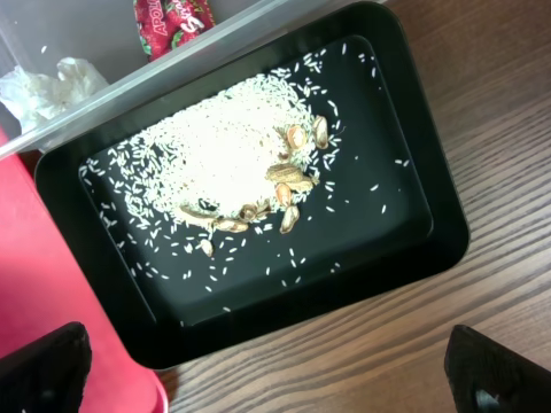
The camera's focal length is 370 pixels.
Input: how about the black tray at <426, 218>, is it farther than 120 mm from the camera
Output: yes
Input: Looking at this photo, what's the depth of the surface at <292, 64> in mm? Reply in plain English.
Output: Its depth is about 269 mm.
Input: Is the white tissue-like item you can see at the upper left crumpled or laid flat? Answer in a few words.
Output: It's crumpled.
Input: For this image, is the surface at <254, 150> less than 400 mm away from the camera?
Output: yes
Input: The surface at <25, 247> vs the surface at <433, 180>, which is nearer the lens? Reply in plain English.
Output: That's the surface at <433, 180>.
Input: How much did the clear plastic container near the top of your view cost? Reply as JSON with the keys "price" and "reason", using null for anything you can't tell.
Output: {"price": null, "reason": "The photo doesn't show what the container cost."}
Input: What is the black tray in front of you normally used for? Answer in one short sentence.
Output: It is normally used for holding or carrying things, or for baking if it is a baking pan.
